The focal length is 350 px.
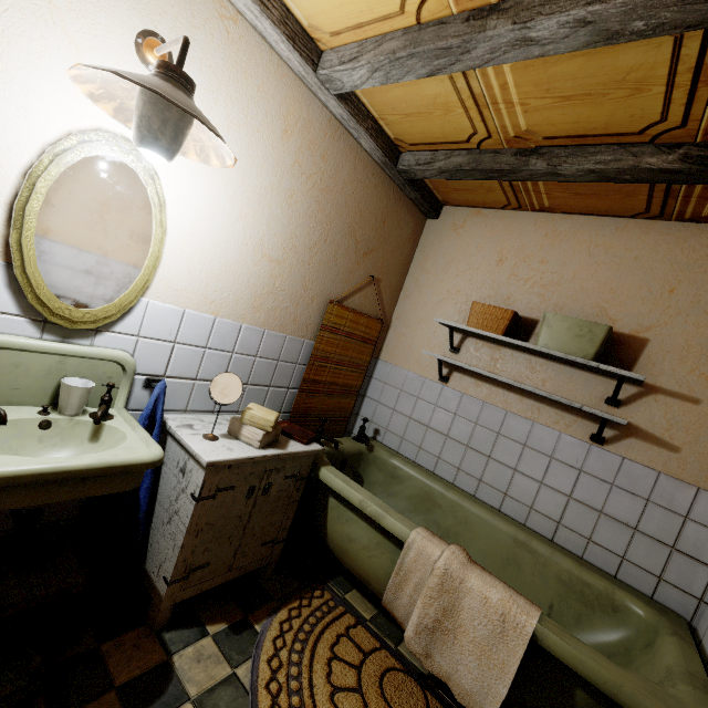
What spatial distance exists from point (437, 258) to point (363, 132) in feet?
4.05

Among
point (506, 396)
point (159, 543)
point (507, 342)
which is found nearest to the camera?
point (159, 543)

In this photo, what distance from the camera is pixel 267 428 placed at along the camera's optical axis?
1869mm

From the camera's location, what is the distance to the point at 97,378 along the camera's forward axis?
1.56m

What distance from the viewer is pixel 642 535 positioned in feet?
6.73

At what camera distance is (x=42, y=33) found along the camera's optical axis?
1156mm

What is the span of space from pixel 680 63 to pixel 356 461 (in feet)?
8.97

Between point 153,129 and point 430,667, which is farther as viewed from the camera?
point 430,667

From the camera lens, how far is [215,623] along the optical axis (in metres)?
1.81

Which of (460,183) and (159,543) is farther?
(460,183)

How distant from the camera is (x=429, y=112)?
1.97 metres

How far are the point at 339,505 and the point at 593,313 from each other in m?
2.08

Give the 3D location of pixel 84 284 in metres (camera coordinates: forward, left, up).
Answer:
(1.42, 1.08, 0.28)

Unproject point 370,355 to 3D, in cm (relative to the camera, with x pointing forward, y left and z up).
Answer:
(312, -14, -1)

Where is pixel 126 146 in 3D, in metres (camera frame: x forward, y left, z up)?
(1.39, 0.89, 0.81)

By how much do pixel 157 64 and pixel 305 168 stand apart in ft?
3.20

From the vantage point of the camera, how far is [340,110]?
2.02 m

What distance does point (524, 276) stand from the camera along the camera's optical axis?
2631 millimetres

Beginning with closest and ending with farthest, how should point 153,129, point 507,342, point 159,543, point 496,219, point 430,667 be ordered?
point 153,129 → point 430,667 → point 159,543 → point 507,342 → point 496,219

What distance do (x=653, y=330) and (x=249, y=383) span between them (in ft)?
8.23

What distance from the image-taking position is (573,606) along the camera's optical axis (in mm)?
2062

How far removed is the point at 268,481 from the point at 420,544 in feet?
2.82

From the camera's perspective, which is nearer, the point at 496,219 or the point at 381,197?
the point at 381,197
